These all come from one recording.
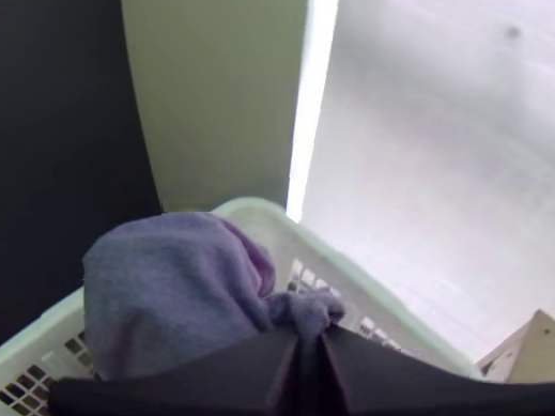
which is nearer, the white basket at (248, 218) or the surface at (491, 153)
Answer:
The surface at (491, 153)
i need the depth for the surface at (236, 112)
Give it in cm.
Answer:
65.4 cm
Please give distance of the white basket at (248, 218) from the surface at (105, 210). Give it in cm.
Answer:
72.1 cm
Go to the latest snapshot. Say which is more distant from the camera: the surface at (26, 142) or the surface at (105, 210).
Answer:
The surface at (105, 210)
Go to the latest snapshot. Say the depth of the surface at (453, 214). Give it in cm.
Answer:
45.2 cm
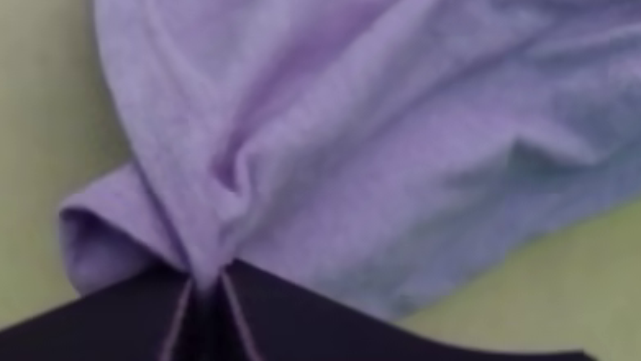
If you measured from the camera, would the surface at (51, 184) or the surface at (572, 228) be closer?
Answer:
The surface at (51, 184)
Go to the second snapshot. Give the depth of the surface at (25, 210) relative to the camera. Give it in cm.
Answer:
18.7 cm
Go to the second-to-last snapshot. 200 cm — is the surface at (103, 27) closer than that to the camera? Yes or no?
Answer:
Yes
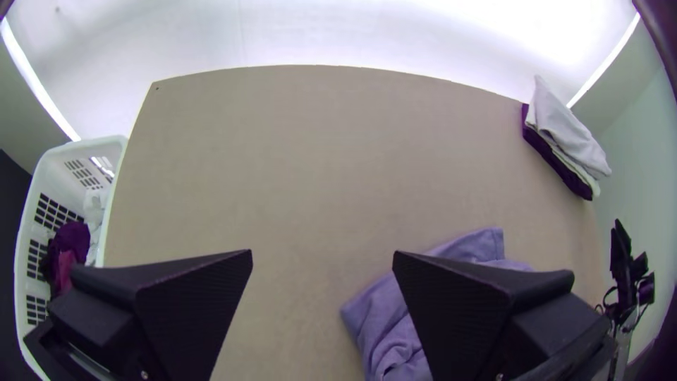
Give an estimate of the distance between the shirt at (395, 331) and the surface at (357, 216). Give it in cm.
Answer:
15.4 cm
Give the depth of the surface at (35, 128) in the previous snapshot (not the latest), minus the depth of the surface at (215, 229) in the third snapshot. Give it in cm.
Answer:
-10.7 cm
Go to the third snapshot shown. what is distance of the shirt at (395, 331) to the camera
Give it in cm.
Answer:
21.0 cm
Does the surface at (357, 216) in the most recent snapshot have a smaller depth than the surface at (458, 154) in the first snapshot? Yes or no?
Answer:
Yes
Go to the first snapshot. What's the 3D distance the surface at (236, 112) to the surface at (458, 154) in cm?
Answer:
39.7 cm
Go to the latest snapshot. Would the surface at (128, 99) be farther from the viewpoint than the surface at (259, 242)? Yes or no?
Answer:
Yes
